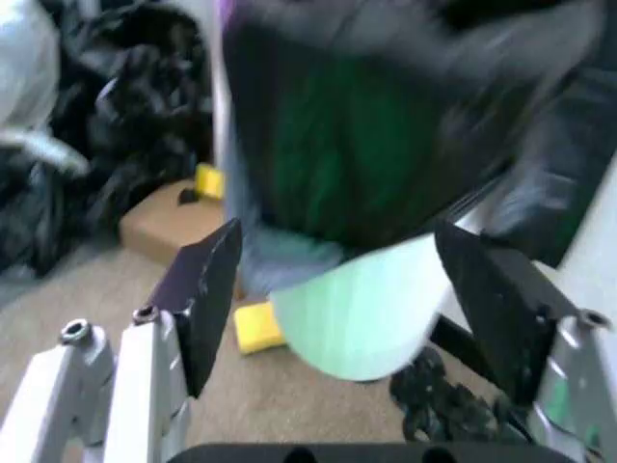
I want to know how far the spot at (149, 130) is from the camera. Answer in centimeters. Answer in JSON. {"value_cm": 71.6}
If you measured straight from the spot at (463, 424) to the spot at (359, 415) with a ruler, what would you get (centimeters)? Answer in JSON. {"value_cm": 17.1}
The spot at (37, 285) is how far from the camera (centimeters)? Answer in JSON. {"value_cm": 58.8}
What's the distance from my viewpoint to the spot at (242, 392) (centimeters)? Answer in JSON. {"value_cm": 50.5}
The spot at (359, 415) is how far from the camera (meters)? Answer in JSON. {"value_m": 0.505}
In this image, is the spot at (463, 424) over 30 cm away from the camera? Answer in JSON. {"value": true}
